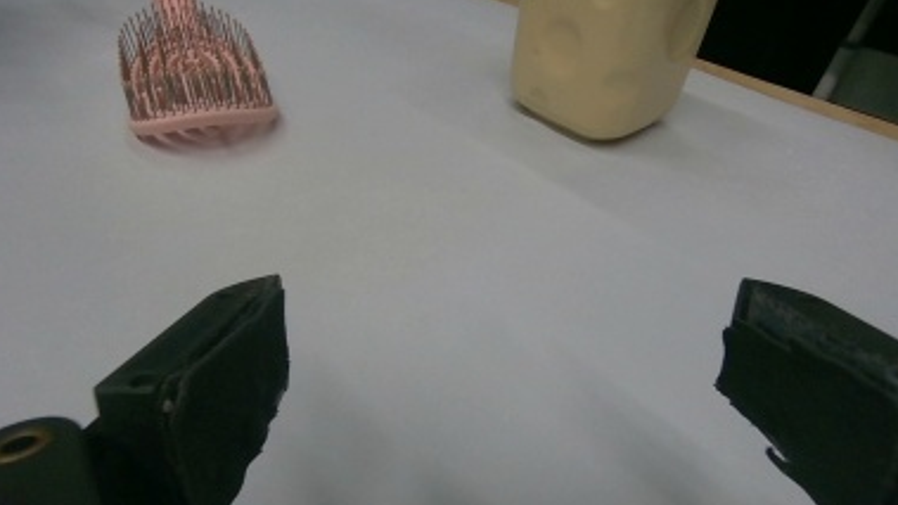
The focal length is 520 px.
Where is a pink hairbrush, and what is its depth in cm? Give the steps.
Position in the image: (193, 69)
Endpoints: (122, 67), (254, 52)
Size in the image = sqrt((254 - 122)^2 + (67 - 52)^2) = 133 px
Physical size: about 6.9 cm
Depth = focal length * physical size / size in the image = 520 * 6.9 / 133 = 27.0 cm
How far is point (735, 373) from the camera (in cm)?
8.4
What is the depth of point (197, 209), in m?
0.218
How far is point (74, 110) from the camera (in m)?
0.273
